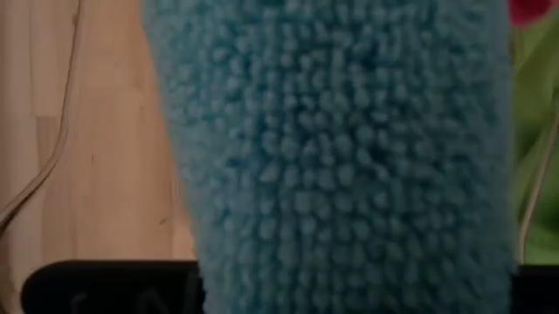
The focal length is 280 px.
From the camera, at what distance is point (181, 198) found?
179mm

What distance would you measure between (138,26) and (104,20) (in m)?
0.022

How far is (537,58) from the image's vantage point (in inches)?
5.51

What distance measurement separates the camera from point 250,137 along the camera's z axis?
2.10 inches

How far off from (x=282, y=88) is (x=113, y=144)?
165mm

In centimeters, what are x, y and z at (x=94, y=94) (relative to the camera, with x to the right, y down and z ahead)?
(-11.9, -4.1, 17.8)

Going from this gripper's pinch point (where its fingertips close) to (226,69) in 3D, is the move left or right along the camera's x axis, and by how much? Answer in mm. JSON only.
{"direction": "left", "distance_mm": 21}

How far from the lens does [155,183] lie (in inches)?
7.05

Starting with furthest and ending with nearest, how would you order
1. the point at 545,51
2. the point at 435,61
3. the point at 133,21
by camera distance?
the point at 133,21 → the point at 545,51 → the point at 435,61

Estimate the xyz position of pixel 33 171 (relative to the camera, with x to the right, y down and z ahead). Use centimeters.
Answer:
(-15.9, 0.8, 17.9)

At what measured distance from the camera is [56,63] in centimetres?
17.8

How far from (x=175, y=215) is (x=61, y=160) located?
0.267 feet

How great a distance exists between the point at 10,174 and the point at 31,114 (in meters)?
0.040

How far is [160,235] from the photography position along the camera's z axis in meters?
0.180

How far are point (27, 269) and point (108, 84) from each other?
132mm

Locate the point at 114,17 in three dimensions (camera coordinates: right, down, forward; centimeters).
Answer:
(-10.5, -9.0, 17.6)

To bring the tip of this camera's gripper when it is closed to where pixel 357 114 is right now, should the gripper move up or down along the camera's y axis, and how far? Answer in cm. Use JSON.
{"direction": "up", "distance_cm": 2.7}

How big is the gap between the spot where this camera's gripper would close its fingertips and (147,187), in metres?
0.118

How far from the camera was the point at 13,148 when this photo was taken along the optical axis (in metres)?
0.179

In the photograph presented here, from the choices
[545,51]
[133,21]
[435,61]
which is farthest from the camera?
[133,21]

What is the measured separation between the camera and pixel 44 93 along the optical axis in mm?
179

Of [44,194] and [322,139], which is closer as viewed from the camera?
[322,139]

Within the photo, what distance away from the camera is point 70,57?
0.582ft

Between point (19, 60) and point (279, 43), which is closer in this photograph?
point (279, 43)

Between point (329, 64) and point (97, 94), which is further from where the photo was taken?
point (97, 94)

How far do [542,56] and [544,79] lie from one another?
1.2 centimetres

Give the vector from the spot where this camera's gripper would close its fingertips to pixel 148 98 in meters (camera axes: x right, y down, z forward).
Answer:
(-0.094, -0.057, 0.068)
